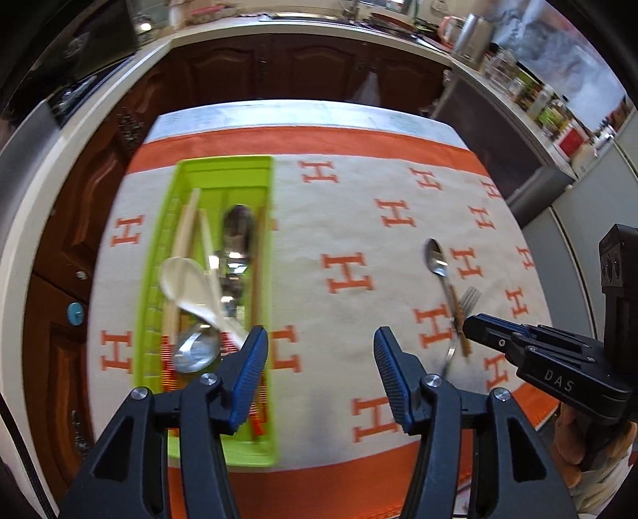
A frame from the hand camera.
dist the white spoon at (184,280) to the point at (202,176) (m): 0.135
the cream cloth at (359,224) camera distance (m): 0.286
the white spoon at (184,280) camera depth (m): 0.202
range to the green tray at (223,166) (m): 0.252
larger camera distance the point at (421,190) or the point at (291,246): point at (421,190)
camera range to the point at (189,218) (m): 0.246
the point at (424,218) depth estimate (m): 0.307
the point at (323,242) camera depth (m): 0.269
